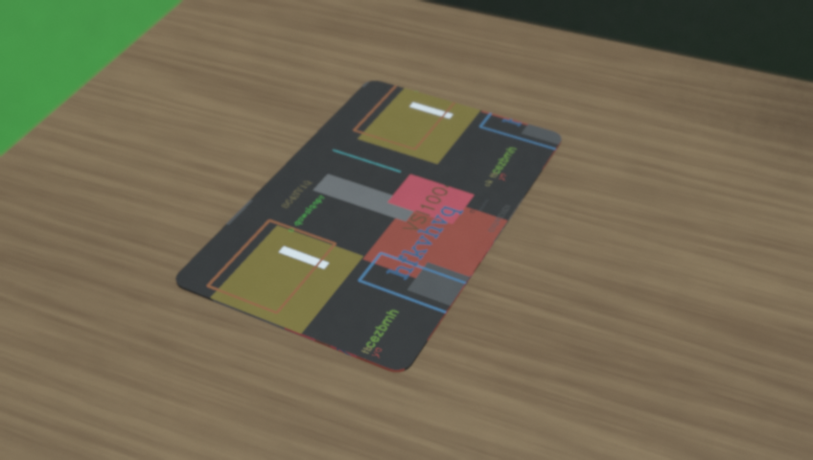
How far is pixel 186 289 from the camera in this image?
21.2cm

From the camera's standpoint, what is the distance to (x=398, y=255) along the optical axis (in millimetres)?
219

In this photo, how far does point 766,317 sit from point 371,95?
0.366 ft

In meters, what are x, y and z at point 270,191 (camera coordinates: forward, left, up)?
(0.235, 0.031, 0.009)

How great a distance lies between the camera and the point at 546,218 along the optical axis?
230mm

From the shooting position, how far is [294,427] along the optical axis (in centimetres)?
18.6

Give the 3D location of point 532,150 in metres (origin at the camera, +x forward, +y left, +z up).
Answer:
(0.247, -0.030, 0.019)

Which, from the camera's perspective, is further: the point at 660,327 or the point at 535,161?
the point at 535,161

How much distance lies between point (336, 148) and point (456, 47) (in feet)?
0.185

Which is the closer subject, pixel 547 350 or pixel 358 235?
pixel 547 350

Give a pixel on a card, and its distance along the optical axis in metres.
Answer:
[374, 223], 0.227 metres

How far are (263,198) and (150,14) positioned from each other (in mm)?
1521

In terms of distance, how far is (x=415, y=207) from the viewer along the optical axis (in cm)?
23.1

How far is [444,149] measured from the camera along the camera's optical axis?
24.7 cm

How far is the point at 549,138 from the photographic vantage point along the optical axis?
0.824ft

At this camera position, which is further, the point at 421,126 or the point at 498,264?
the point at 421,126

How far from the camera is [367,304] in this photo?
0.208 m

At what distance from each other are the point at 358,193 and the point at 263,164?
0.083 feet
